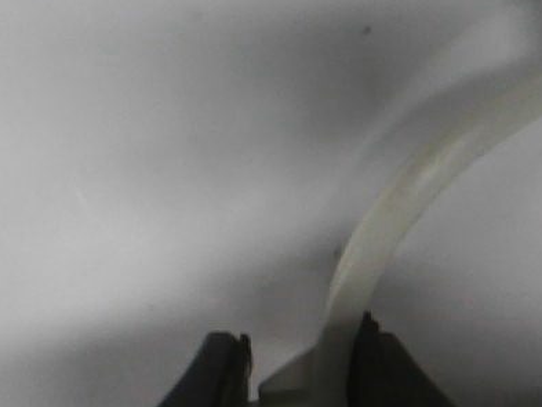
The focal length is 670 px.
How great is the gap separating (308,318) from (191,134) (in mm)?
47

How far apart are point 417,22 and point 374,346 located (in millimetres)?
69

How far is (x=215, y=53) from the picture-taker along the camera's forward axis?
0.465ft

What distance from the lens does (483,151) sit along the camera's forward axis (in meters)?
0.120

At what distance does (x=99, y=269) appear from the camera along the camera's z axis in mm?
146

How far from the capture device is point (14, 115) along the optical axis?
0.143 m

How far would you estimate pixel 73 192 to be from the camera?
0.474 ft

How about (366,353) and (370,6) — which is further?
(370,6)

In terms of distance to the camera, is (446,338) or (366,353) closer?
(366,353)

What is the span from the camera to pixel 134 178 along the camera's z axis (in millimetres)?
144

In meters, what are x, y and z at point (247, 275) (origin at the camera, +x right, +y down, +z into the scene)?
(-0.005, 0.016, 0.146)

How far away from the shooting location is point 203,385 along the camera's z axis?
0.101m

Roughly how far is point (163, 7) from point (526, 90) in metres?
0.073

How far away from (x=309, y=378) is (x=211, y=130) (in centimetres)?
5.5

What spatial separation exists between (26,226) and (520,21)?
112 mm

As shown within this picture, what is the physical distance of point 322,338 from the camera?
0.122 m

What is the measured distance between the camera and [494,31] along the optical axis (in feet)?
0.461

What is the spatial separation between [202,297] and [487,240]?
0.208 ft

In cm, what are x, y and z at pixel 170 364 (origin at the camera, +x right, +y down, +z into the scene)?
(-2.2, 3.5, 14.8)

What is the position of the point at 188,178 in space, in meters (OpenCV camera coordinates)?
(-0.017, -0.005, 0.144)
